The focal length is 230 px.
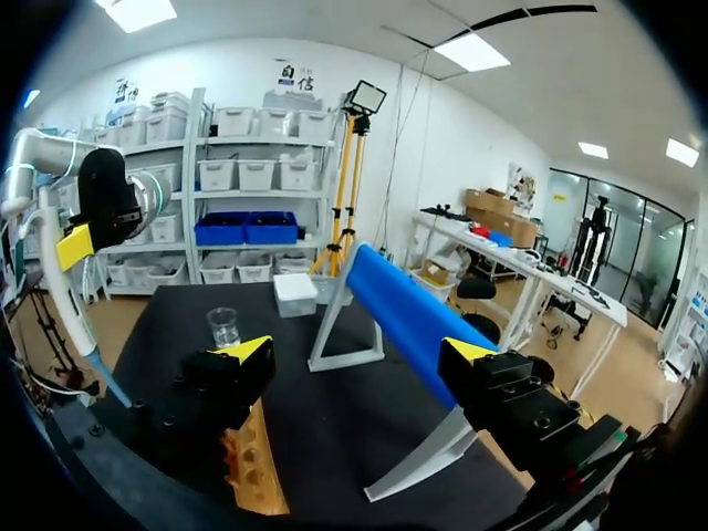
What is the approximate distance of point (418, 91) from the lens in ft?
7.473

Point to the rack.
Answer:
(251, 466)

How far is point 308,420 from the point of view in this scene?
31.7 centimetres

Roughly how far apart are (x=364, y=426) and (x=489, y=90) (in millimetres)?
3507

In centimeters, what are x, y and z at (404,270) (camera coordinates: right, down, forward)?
(55.0, 13.9, 279.0)

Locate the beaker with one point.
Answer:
[224, 325]

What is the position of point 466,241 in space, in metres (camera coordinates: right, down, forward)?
(0.901, -0.144, 1.813)

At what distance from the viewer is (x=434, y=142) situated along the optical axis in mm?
2604

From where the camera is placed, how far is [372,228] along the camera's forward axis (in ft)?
8.873

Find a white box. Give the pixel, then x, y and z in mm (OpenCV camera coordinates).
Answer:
(297, 294), at (-160, 93, 587)

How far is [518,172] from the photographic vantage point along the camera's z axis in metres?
3.354

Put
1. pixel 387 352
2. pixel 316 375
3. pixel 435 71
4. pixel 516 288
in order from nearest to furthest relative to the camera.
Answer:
pixel 316 375, pixel 387 352, pixel 435 71, pixel 516 288

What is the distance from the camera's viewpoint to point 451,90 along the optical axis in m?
2.405

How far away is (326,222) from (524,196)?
158.74 inches

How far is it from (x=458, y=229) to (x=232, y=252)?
2.138m

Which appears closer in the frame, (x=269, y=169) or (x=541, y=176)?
(x=269, y=169)

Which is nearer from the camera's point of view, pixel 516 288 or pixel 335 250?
pixel 335 250

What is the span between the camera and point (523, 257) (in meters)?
1.403

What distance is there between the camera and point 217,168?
4.510 ft

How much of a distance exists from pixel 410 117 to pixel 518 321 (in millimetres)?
2435
